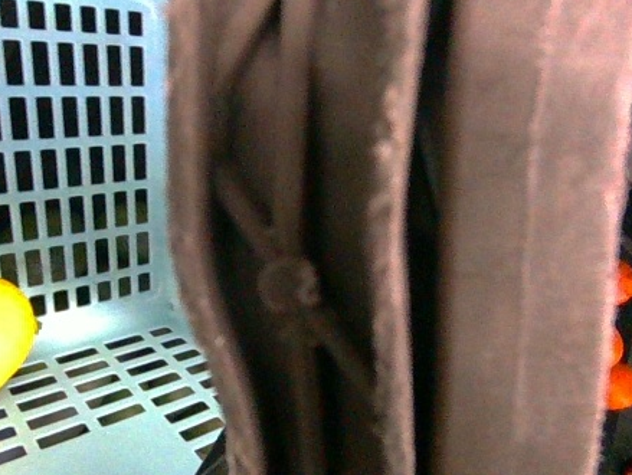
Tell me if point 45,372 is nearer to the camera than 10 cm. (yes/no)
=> no
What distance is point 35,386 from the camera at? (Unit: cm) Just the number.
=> 26.4
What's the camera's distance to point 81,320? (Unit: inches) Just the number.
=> 11.9
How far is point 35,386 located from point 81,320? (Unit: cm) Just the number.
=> 4.6
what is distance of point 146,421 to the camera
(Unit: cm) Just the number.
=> 25.3
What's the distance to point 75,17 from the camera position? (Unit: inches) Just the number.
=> 10.5
